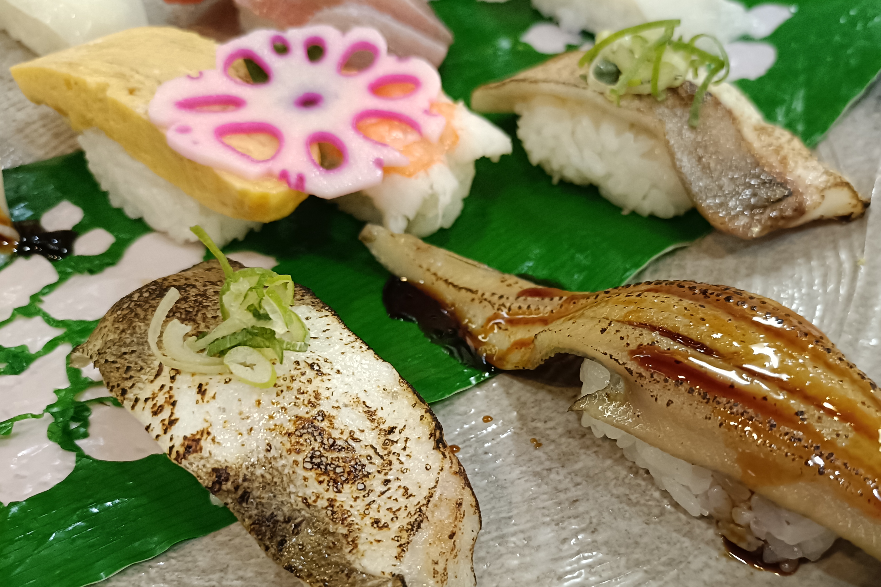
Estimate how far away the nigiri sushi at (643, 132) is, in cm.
16.3
